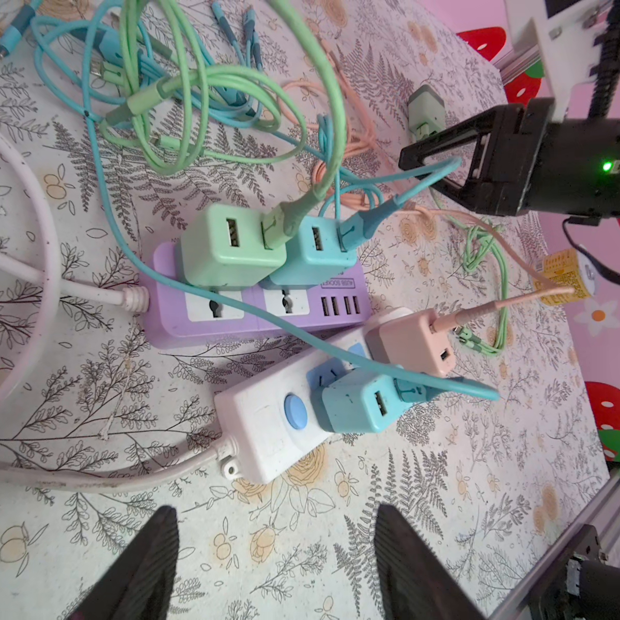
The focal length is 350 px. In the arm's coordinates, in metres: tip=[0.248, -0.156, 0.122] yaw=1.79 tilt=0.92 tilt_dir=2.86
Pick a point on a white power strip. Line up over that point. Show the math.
White power strip: pixel (259, 424)
Spot straight below the gripper: (164, 487)
Offset right in the image ≈ 0.042 m
Offset up in the image ≈ 0.029 m
Image right, in the arm's axes = (cos(yaw), sin(yaw)) = (cos(1.79), sin(1.79)) = (-0.217, 0.976)
Image up, in the arm's axes = (-sin(yaw), cos(yaw)) = (-0.976, -0.217)
Move = offset right × image right + offset up × image up = 0.042 × (-0.217, 0.976) + 0.029 × (-0.976, -0.217) = (-0.037, 0.035) m
Target = tip + move = (0.248, -0.156) + (-0.037, 0.035) = (0.211, -0.121) m
Length of the move = √((-0.037)² + 0.035²) = 0.051 m
Already lined up (within 0.02 m)? 0.051 ≥ 0.02, so no
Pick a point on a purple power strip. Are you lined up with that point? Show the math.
Purple power strip: pixel (167, 316)
Spot straight below the gripper: (164, 487)
Offset right in the image ≈ -0.014 m
Offset up in the image ≈ 0.077 m
Image right, in the arm's axes = (cos(yaw), sin(yaw)) = (cos(1.79), sin(1.79)) = (-0.217, 0.976)
Image up, in the arm's axes = (-sin(yaw), cos(yaw)) = (-0.976, -0.217)
Move = offset right × image right + offset up × image up = -0.014 × (-0.217, 0.976) + 0.077 × (-0.976, -0.217) = (-0.072, -0.030) m
Target = tip + move = (0.248, -0.156) + (-0.072, -0.030) = (0.176, -0.186) m
Length of the move = √((-0.072)² + (-0.030)²) = 0.078 m
Lined up (within 0.02 m)? 0.078 ≥ 0.02, so no
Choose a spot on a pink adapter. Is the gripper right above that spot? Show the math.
Pink adapter: pixel (408, 341)
Spot straight below the gripper: (164, 487)
Offset right in the image ≈ 0.133 m
Offset up in the image ≈ 0.078 m
Image right, in the arm's axes = (cos(yaw), sin(yaw)) = (cos(1.79), sin(1.79)) = (-0.217, 0.976)
Image up, in the arm's axes = (-sin(yaw), cos(yaw)) = (-0.976, -0.217)
Move = offset right × image right + offset up × image up = 0.133 × (-0.217, 0.976) + 0.078 × (-0.976, -0.217) = (-0.105, 0.113) m
Target = tip + move = (0.248, -0.156) + (-0.105, 0.113) = (0.143, -0.043) m
Length of the move = √((-0.105)² + 0.113²) = 0.154 m
Lined up (within 0.02 m)? 0.154 ≥ 0.02, so no
